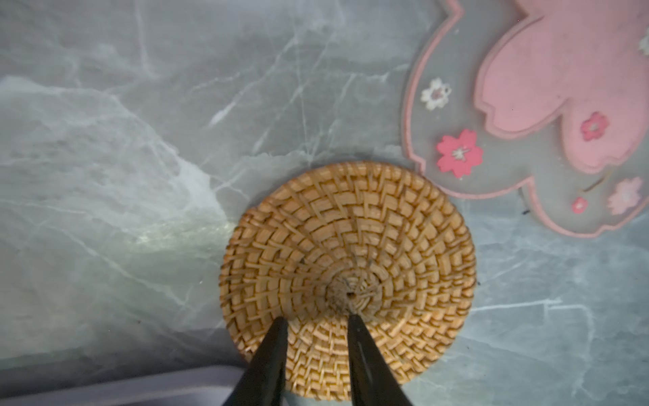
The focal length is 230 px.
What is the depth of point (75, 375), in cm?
10.2
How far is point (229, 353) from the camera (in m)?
0.106
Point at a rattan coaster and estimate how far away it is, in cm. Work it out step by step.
Pixel: (355, 240)
Edge pixels: (223, 316), (472, 243)
Size in pixels = √((472 − 223)² + (316 − 243)²) = 259 px
Actual size ≈ 10.6 cm
Distance from the camera = focal length × actual size / size in pixels = 230 × 10.6 / 259 = 9.4 cm
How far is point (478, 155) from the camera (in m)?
0.091
